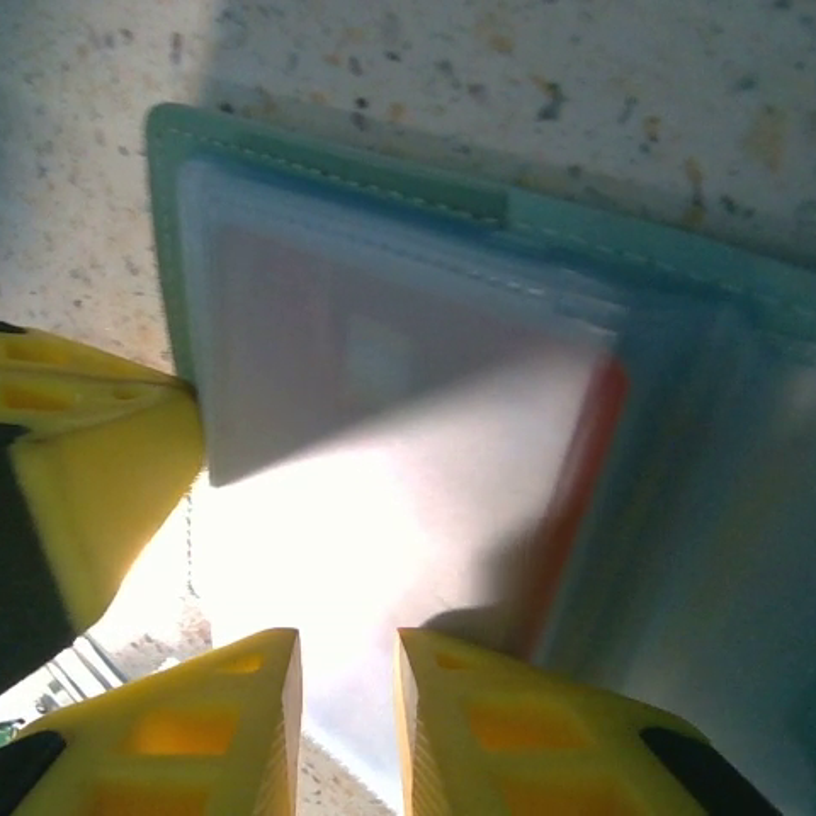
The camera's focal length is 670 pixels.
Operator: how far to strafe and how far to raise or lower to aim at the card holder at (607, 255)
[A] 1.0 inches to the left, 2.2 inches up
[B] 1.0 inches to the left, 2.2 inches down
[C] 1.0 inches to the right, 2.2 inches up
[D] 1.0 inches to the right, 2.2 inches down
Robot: C
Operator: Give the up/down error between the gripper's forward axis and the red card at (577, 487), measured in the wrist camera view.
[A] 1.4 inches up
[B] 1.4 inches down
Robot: A
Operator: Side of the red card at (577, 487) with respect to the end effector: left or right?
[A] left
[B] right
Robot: B
